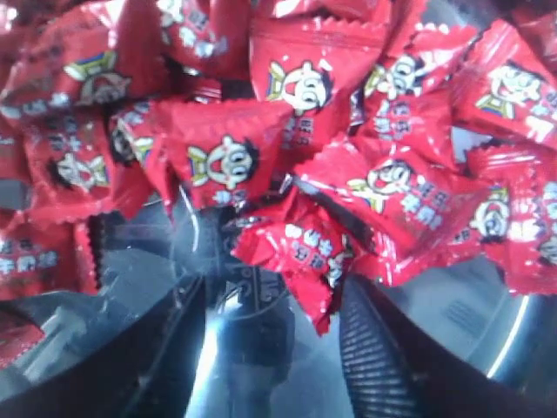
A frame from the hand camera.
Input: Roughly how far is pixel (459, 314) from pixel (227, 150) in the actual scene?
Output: ~91 mm
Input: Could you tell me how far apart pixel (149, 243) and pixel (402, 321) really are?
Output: That's roughly 75 mm.
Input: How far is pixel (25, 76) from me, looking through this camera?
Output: Roughly 85 mm.
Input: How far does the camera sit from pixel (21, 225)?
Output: 113 mm.
